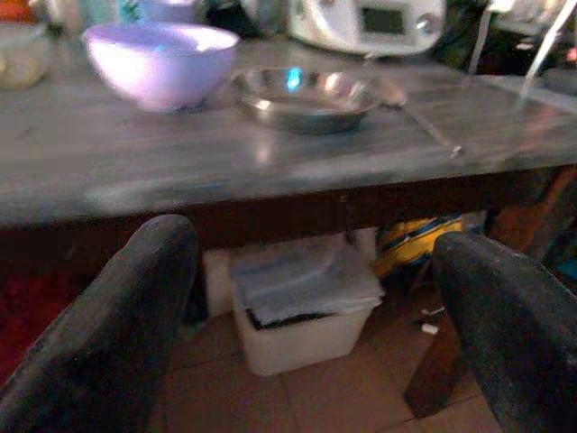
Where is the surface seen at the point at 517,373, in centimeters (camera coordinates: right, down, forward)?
(4.2, 2.9, 6.8)

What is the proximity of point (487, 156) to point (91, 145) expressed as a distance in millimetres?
379

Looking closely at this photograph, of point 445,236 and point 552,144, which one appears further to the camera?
point 552,144

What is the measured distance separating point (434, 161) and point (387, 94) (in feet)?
0.555

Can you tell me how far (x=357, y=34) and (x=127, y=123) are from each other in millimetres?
474

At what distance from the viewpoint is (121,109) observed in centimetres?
37.5

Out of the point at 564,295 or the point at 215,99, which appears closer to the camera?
the point at 564,295

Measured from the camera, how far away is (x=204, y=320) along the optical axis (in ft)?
3.312

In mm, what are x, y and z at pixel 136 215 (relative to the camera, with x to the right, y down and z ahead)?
(-113, -1, 269)

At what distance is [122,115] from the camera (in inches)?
14.27

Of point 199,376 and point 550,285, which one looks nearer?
point 550,285

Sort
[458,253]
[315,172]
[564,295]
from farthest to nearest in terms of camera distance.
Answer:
[315,172]
[458,253]
[564,295]

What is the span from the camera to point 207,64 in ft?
1.133

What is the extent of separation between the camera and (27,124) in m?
0.333

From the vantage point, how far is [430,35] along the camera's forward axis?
701mm

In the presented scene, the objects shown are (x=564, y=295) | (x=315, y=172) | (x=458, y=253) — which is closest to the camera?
(x=564, y=295)

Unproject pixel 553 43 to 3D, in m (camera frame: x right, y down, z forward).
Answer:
(0.501, -0.331, 0.707)

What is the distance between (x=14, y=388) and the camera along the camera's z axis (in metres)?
0.053

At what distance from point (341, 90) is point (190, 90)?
17.6cm

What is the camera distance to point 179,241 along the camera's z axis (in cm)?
9.0

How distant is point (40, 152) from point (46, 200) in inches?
2.85

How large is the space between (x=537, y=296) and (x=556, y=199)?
0.535m

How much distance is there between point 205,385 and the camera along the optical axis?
87.4 cm
